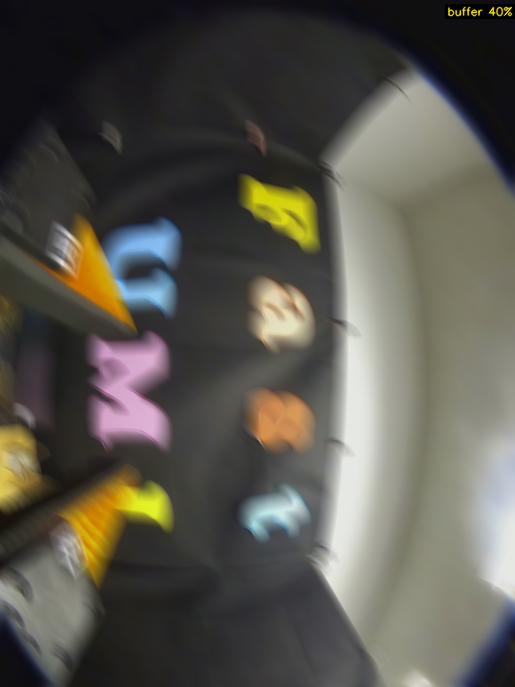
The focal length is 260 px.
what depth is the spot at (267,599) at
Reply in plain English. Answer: Maybe 0.646 m.
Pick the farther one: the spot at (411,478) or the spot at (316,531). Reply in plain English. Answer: The spot at (411,478) is further.
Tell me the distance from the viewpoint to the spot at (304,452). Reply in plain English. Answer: It's about 0.873 m away.
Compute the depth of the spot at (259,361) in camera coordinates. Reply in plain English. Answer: Depth: 0.845 m.
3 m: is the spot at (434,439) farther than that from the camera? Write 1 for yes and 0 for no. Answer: 0
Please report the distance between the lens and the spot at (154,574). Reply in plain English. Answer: It's about 0.619 m away.
